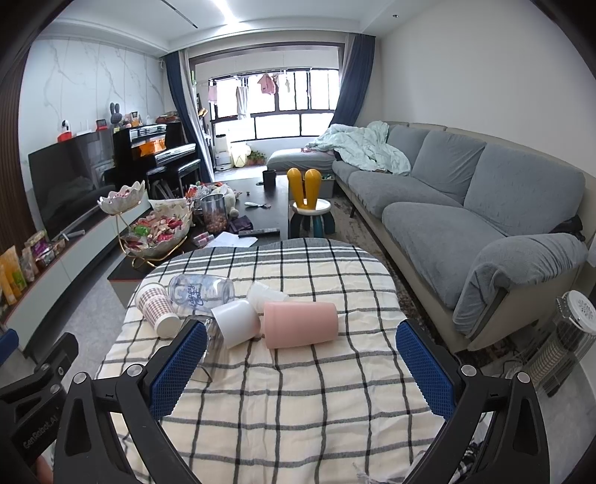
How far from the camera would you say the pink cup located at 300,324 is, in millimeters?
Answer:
311 mm
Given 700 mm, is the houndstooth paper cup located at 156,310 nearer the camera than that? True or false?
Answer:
true
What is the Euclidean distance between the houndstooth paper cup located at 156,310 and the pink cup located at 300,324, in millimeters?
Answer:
247 mm
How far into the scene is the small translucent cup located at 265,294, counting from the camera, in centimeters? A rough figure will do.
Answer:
38 cm
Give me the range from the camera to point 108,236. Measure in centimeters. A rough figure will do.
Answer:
142 cm
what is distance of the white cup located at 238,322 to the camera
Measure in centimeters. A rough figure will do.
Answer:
32 cm
